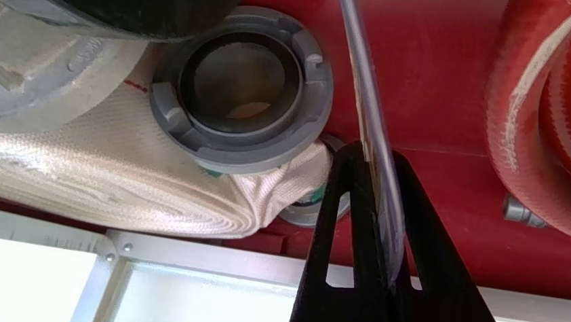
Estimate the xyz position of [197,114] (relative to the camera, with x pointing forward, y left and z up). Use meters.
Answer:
(0.259, 0.049, 0.027)

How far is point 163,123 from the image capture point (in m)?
0.26

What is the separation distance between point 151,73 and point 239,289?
0.27 metres

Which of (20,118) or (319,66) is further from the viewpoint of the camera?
(319,66)

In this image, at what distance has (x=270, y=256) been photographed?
0.44 metres

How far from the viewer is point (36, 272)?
586 millimetres

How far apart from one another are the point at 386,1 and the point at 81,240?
369mm

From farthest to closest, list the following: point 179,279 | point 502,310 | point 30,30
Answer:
point 179,279 > point 502,310 > point 30,30

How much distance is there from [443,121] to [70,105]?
1.096ft

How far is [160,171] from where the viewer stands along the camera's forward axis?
0.28 metres

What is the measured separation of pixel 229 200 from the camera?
1.104 feet

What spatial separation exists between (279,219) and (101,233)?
0.19 metres

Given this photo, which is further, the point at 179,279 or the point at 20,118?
the point at 179,279

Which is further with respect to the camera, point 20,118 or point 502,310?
point 502,310

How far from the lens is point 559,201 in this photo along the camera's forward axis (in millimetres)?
197

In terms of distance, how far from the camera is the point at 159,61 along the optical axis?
0.27 metres

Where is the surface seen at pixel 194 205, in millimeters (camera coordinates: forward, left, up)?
(343, 68, -33)

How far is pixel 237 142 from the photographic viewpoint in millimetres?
254

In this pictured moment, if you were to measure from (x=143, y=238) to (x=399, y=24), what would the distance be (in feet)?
1.12

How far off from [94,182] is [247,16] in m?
0.15

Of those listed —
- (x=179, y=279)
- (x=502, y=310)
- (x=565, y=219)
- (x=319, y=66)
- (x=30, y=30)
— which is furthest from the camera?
(x=179, y=279)

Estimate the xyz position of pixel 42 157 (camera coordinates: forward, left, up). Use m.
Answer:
(0.254, 0.131, 0.002)

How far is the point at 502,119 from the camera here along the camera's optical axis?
0.453 ft
